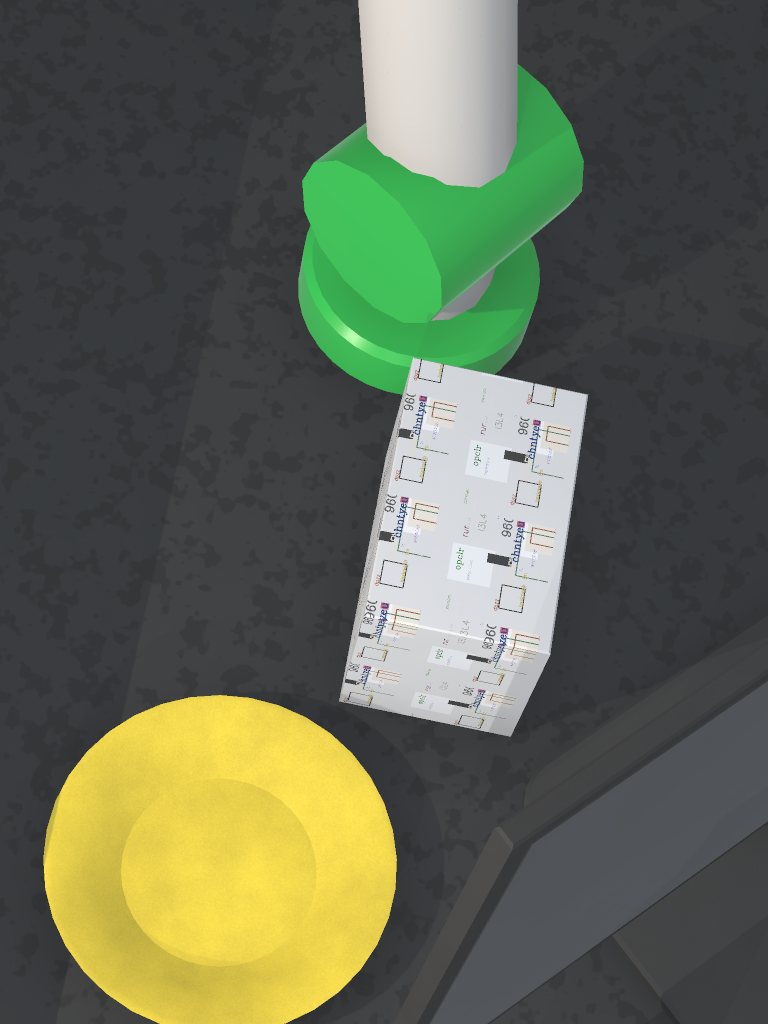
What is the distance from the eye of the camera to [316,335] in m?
1.17

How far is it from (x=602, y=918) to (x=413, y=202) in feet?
1.10

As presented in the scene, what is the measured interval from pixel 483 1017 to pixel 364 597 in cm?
21.0

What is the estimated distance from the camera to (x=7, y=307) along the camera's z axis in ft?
3.81

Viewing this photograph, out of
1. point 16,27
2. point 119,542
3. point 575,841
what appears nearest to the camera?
point 575,841

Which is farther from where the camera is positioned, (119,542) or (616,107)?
(616,107)

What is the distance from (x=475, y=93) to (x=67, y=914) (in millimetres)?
396

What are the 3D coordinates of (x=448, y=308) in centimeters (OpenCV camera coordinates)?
(3.1, -9.9, 113.9)

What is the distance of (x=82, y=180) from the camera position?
120.0 centimetres

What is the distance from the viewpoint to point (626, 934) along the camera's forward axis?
41.11 inches

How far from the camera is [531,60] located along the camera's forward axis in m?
1.27

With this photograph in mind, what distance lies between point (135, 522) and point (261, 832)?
6.55 inches

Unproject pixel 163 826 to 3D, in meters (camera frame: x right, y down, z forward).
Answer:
(-0.099, 0.141, 1.045)

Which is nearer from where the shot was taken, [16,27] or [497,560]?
[497,560]

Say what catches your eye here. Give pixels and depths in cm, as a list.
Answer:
- plate [220,863]: 104.1 cm

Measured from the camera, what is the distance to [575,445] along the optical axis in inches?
41.43

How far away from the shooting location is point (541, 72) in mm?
1269

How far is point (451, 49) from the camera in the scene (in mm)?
990
